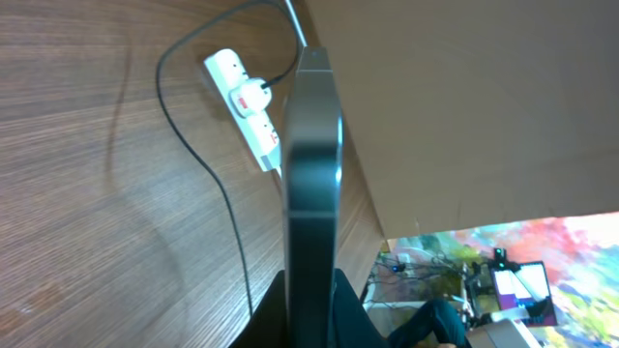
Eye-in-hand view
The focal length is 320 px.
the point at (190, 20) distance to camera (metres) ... 0.473
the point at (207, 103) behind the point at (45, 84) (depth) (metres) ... 0.173
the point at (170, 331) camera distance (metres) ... 0.352
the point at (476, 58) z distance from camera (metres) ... 0.707
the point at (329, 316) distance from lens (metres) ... 0.065
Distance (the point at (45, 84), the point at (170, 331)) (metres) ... 0.286
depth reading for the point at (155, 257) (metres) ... 0.354
